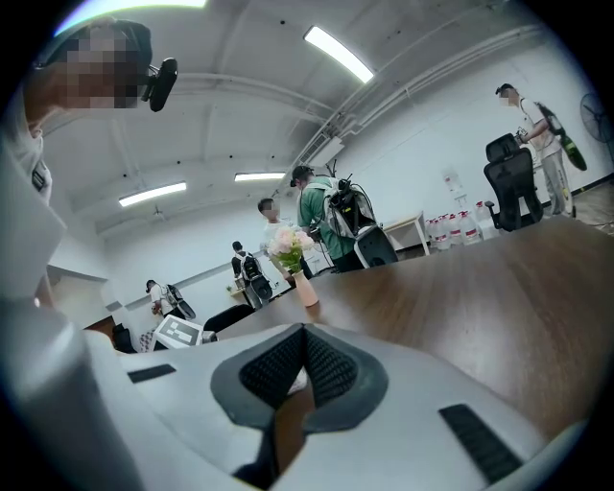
Please report the distance between the lens and pixel 359,143.
=> 2.65 meters
how far apart pixel 192,205 and pixel 206,142
=> 1.54 meters
Can you estimate how far pixel 271,177 is from pixel 359,143?
=> 2.07 meters
camera to pixel 202,320 distance pls
=> 2.63 meters
Is pixel 362,177 less than 1 meter from the camera?
=> nope
Please report the distance between the lens and pixel 271,177.
=> 2.92 meters
Depth reading at pixel 192,205?
=> 2.72 meters
